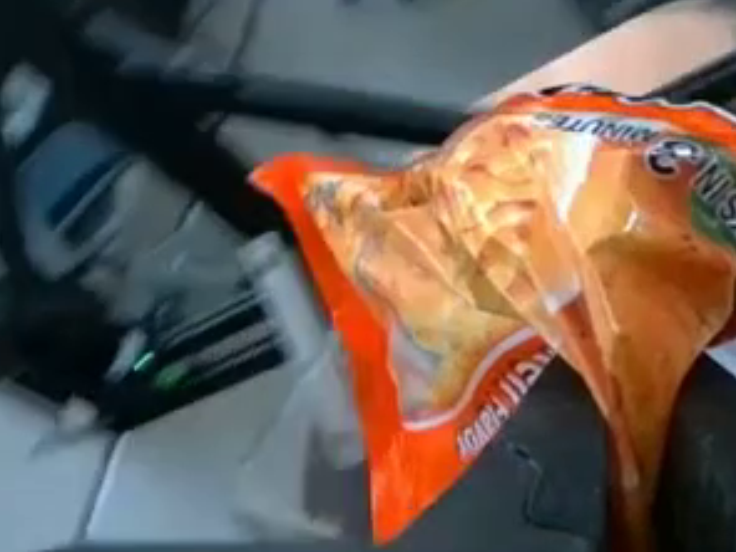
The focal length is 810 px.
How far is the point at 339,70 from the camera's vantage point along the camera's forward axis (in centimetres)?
279.8

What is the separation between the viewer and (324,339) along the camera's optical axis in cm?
52.2

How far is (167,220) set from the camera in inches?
116.87

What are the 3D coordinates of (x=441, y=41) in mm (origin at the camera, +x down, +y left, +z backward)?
(-715, -226, -2449)

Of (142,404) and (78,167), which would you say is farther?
(78,167)

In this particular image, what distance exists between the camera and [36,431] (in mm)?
2761

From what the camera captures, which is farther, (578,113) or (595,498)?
(578,113)

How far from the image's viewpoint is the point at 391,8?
111.32 inches

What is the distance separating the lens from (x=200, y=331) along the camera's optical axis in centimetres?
70.3

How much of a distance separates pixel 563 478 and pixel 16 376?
0.649 m

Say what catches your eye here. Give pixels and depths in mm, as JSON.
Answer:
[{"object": "orange packet", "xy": [545, 279], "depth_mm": 95}]

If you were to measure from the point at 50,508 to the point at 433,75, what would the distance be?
1.585 meters

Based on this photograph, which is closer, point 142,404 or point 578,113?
point 578,113

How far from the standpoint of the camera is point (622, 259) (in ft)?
0.297

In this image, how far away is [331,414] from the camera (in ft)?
1.696

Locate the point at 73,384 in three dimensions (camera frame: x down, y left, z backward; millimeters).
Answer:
(82, 219, -677)

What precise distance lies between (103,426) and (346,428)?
0.285 metres

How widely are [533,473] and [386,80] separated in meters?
2.543
